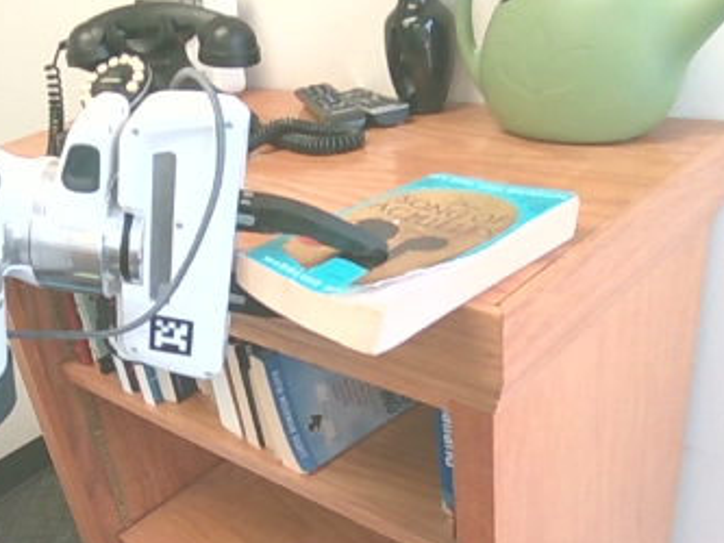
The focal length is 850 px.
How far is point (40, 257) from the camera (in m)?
0.543
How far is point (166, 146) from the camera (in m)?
0.515
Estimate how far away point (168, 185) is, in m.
0.533
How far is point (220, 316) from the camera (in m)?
0.586
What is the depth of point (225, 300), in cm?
58.1
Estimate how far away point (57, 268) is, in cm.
54.8
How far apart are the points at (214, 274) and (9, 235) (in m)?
0.130
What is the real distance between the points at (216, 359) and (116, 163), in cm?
15.7
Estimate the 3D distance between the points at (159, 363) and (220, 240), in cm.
11.4
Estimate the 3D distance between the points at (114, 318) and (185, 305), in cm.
6.5
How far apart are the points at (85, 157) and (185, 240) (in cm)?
8.1
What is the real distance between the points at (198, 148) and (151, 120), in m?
0.032
